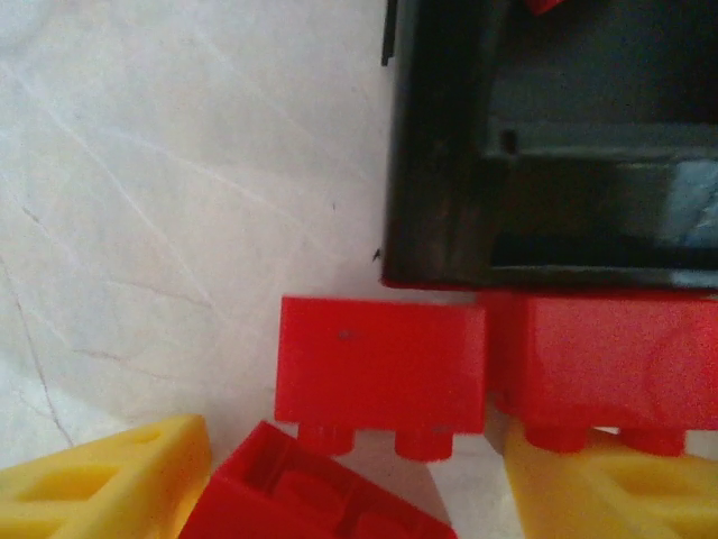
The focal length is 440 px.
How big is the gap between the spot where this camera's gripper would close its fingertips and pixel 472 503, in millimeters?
29

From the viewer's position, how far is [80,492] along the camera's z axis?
0.233ft

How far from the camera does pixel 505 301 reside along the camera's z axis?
0.069 meters

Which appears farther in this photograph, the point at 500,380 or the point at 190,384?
the point at 190,384

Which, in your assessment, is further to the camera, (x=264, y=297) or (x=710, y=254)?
(x=264, y=297)

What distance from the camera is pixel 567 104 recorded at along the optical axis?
0.319 feet

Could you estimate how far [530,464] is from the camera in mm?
79

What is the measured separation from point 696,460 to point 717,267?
0.030 m

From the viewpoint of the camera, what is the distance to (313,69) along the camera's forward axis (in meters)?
0.102

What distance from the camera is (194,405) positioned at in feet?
0.314

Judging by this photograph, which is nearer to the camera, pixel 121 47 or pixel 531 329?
pixel 531 329

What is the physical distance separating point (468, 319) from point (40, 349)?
0.305 feet

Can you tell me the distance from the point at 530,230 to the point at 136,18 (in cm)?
10.3

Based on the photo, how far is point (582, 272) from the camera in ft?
0.203

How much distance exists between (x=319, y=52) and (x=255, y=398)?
0.080 m

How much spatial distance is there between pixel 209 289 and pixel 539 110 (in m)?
0.083

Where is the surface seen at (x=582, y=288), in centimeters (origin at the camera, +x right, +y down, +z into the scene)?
(3.3, 0.2, 6.3)

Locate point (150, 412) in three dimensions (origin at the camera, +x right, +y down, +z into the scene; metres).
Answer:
(-0.044, 0.031, 0.096)

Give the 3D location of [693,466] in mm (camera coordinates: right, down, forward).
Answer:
(52, 30, 66)

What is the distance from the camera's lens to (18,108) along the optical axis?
102mm

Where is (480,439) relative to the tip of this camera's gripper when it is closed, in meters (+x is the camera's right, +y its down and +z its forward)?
(0.027, 0.001, 0.001)

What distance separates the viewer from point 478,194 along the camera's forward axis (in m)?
0.057

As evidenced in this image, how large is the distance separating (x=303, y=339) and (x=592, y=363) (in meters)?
0.042

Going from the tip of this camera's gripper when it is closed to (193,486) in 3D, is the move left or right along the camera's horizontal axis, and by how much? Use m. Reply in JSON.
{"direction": "left", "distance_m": 0.031}
